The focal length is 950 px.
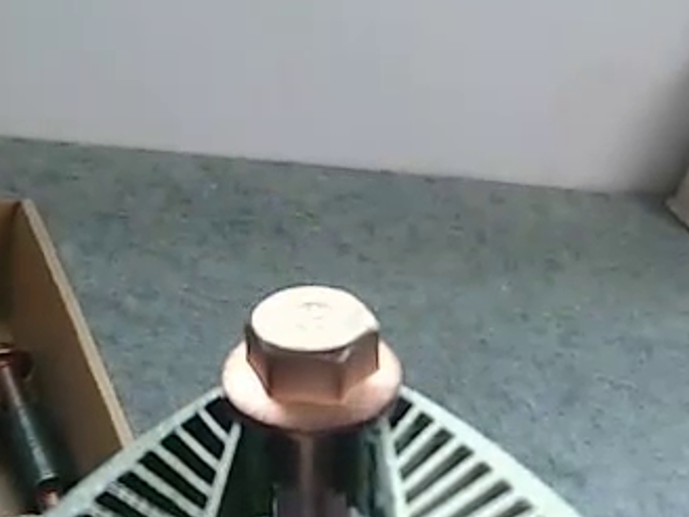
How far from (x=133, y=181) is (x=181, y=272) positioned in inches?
3.21

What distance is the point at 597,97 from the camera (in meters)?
0.64

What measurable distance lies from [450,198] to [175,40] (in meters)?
0.21

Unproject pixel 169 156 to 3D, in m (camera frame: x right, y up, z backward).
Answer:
(-0.102, 0.059, -0.550)

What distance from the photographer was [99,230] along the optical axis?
1.542 ft

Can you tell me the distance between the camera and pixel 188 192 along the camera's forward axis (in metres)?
0.53

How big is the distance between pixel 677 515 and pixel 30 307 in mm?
289

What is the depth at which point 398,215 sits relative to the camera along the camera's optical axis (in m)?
0.57

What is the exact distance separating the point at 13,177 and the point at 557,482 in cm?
30.5

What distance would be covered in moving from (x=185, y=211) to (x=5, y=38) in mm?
123

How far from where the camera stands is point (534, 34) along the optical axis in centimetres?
58.7

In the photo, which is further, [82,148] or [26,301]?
[82,148]

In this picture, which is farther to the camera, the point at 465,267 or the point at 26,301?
the point at 465,267

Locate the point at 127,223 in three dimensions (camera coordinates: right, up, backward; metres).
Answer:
(-0.110, 0.018, -0.480)

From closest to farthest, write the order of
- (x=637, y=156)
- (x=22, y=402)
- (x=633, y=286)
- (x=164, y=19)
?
1. (x=22, y=402)
2. (x=164, y=19)
3. (x=633, y=286)
4. (x=637, y=156)

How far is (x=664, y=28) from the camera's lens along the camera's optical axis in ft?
2.04

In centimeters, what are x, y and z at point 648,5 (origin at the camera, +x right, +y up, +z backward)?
(19.4, 16.2, -60.7)

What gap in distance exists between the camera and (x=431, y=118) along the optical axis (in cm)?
59.5

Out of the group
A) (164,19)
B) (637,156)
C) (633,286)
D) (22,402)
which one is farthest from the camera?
(637,156)

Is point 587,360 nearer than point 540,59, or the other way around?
point 587,360

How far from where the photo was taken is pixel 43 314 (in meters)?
0.35

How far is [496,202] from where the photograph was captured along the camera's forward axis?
2.064ft

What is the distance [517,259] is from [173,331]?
237 millimetres
